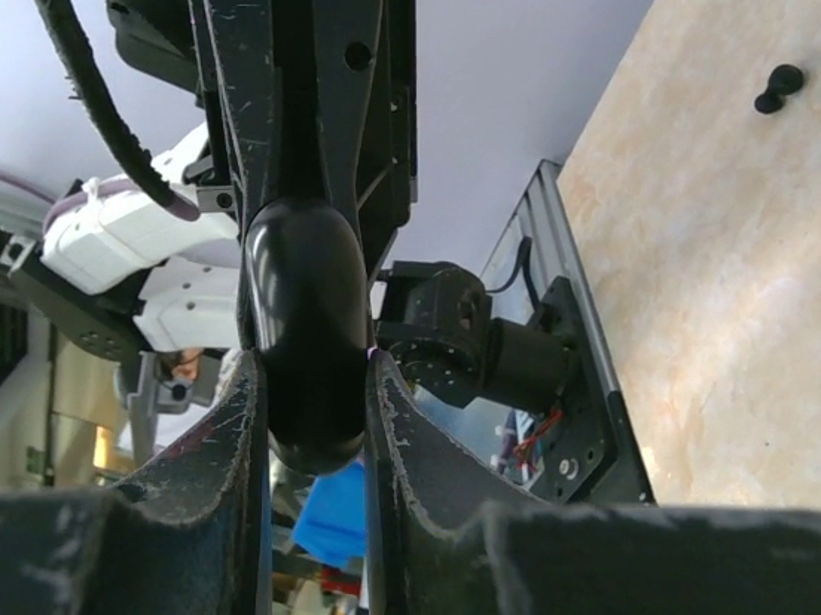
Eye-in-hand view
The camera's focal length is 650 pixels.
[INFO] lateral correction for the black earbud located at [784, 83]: right 9in
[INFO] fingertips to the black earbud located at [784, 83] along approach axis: 8in
